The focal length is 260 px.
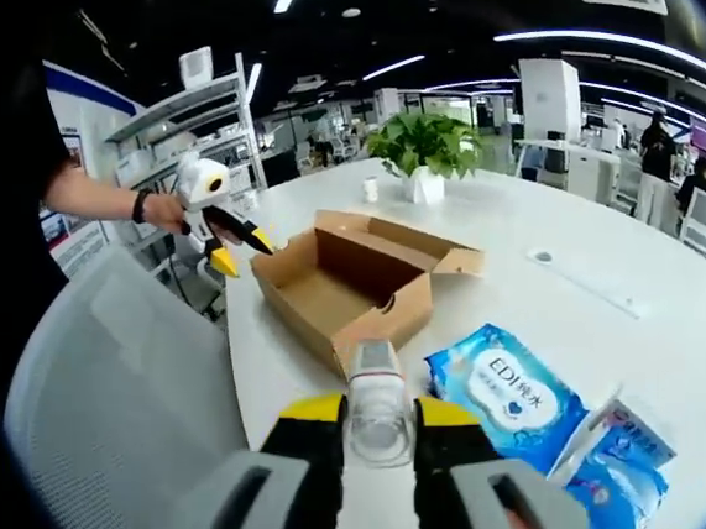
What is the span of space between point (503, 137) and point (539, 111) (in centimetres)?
117.3

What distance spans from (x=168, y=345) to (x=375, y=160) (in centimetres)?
179.7

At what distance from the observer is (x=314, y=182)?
145.4 centimetres

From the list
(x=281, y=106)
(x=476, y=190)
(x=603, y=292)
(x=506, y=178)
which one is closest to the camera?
(x=603, y=292)

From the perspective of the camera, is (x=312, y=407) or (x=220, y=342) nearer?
(x=312, y=407)

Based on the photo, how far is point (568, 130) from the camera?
10.398 feet

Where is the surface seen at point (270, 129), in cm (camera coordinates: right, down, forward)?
(-207.2, -327.3, 550.7)

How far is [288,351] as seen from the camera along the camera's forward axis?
1.200 ft

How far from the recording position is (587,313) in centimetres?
28.1

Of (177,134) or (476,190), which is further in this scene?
(177,134)

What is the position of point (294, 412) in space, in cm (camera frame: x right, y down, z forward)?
(-2.3, 5.4, 8.3)

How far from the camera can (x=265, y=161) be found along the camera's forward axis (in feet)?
8.16

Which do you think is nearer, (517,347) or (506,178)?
(517,347)

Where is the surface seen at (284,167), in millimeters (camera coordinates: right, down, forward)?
(-771, -1075, 2697)

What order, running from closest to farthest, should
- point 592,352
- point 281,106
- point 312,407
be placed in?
1. point 312,407
2. point 592,352
3. point 281,106

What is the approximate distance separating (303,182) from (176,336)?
1368 mm

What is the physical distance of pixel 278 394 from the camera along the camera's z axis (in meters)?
0.30

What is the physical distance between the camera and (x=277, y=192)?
4.685ft

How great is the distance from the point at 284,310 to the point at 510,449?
13.04 inches

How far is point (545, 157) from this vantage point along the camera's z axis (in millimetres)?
3009

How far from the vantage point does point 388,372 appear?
11.9 centimetres

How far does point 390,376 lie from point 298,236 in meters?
0.43

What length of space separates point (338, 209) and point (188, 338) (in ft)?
2.18
